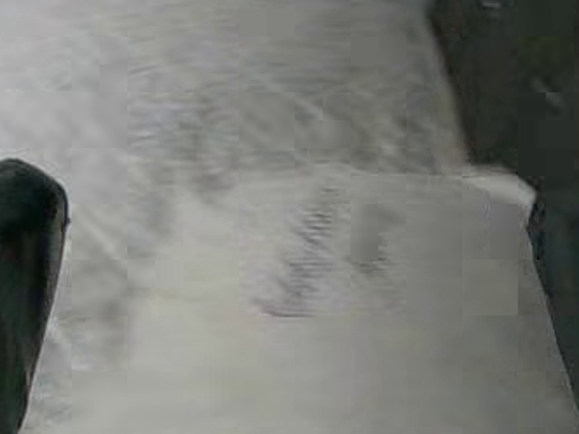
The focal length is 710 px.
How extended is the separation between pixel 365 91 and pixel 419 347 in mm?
666

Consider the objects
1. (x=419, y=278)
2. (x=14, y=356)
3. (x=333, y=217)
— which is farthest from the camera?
(x=333, y=217)

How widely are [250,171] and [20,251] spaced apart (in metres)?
0.768

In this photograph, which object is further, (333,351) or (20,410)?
(333,351)

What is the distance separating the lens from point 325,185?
582 mm

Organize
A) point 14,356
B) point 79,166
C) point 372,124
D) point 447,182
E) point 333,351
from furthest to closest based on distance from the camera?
point 372,124 > point 79,166 > point 447,182 > point 333,351 > point 14,356

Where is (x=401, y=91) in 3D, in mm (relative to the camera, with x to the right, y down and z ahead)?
(161, -182, 1032)

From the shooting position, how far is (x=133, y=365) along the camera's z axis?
17.51 inches

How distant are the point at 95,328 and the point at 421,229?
306mm

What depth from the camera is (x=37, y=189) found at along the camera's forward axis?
0.305 feet

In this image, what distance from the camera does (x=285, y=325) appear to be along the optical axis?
1.402ft

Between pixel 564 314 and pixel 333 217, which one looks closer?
pixel 564 314

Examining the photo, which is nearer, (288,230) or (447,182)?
(288,230)

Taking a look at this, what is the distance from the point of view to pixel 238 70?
3.467 ft

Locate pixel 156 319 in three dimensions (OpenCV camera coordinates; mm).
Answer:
(-90, 69, 479)

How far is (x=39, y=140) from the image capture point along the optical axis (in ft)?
2.822

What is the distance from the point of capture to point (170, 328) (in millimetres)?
460

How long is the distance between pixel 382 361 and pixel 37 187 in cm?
32.9

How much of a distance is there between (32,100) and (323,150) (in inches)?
15.74

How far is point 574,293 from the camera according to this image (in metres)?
0.096

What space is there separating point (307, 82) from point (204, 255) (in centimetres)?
57.3

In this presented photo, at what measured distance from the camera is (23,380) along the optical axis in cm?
8.8

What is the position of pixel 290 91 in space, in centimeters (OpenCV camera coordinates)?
(0.0, -18.0, 101.3)
